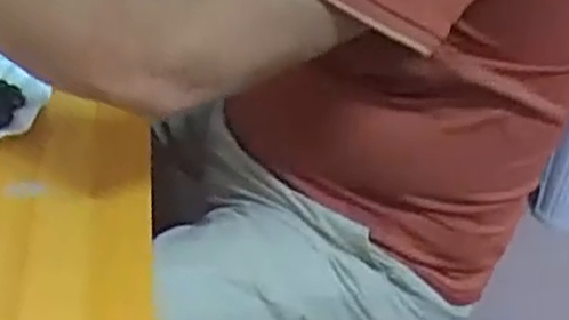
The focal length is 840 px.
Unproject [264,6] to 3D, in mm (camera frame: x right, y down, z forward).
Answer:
(-14, -106, 580)

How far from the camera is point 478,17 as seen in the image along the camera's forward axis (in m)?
0.609

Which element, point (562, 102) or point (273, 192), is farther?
point (273, 192)

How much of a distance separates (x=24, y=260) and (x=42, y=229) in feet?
0.098

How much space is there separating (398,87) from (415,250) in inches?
6.07

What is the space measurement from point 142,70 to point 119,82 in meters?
0.026

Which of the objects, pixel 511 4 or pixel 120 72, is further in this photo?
pixel 511 4

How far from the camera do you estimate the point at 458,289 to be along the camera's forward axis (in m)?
0.793

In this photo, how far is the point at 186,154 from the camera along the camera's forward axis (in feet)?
3.428

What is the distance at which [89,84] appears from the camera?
0.567m

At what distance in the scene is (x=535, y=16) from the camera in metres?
0.640

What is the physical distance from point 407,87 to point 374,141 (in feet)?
0.294

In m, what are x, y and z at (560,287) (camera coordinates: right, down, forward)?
(0.414, 0.192, 1.296)

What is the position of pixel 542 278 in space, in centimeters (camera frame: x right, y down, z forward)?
(38.9, 18.0, 130.3)

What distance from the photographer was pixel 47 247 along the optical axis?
2.236 ft

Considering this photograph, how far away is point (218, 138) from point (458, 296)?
0.272 metres

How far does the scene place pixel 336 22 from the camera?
1.840 feet

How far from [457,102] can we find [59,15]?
312 mm

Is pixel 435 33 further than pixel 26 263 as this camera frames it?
No

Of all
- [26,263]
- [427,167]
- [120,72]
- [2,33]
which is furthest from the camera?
[427,167]

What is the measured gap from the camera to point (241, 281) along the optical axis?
0.698 metres

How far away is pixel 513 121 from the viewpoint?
69.1 cm

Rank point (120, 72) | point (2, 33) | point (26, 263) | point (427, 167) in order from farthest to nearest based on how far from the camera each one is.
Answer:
point (427, 167)
point (26, 263)
point (2, 33)
point (120, 72)
